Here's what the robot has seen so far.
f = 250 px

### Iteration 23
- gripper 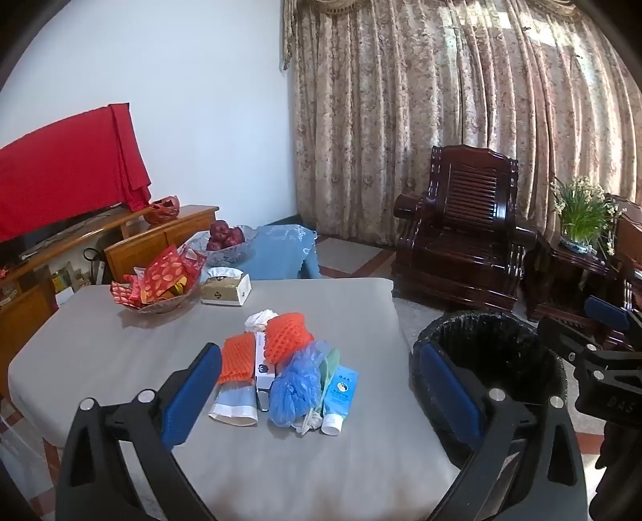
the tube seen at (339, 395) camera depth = 0.3 m
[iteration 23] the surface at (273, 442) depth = 0.3 m
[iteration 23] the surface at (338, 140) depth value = 2.1 m

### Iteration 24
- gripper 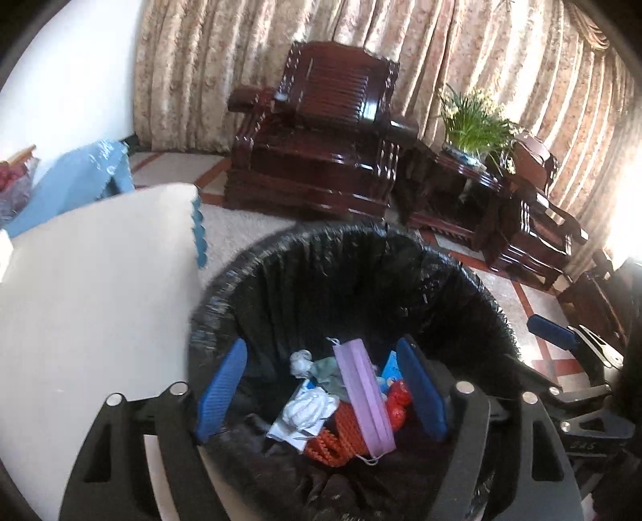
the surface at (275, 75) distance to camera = 1.3 m
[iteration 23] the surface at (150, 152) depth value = 1.3 m
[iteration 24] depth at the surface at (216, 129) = 1.5 m
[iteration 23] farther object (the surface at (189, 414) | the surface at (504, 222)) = the surface at (504, 222)
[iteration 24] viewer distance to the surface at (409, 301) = 0.3 m
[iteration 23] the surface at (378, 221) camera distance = 2.2 m
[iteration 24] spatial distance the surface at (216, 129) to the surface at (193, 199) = 1.6 m
